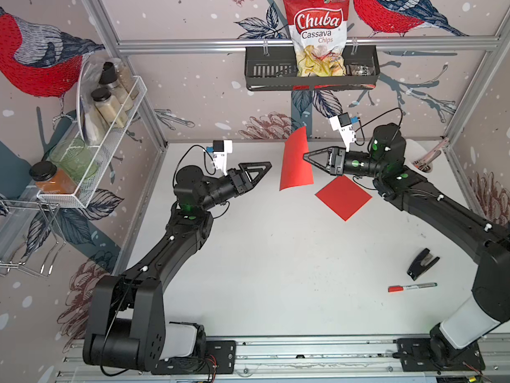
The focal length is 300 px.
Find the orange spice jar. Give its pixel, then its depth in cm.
(49, 179), 60.6 cm
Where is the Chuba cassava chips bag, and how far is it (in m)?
(317, 19), 0.809 m
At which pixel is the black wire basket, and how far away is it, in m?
(267, 68), 0.956 m
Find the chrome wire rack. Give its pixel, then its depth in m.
(21, 237), 0.654 m
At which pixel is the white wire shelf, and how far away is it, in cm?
(81, 168), 67.1 cm
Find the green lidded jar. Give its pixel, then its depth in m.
(72, 157), 0.733 m
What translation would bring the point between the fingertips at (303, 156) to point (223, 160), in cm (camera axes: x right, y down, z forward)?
-19.2, 1.0, -1.0
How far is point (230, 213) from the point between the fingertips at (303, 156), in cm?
22.5
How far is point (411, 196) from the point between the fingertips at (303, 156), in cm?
26.4
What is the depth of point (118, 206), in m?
0.99
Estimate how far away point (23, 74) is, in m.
0.65
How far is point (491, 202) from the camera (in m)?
1.03
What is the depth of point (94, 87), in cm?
76.3
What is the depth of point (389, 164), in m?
0.64
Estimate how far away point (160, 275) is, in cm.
48.1
